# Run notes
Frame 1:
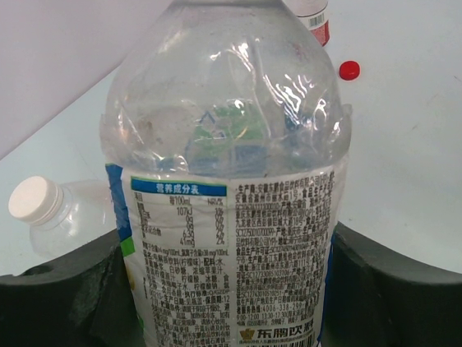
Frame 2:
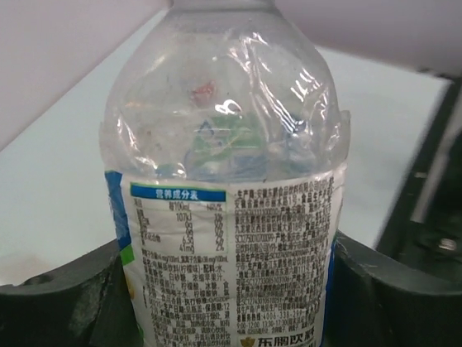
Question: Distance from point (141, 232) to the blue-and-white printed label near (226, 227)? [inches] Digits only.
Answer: 0.8

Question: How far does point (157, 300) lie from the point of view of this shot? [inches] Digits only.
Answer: 3.4

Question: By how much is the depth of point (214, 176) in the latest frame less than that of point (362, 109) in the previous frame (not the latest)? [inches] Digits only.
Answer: 16.0

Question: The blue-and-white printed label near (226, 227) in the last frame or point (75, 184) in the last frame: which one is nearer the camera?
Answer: blue-and-white printed label near (226, 227) in the last frame

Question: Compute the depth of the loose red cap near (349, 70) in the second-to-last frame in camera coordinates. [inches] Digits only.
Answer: 20.0

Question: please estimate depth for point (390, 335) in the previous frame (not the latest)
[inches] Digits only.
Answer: 2.5

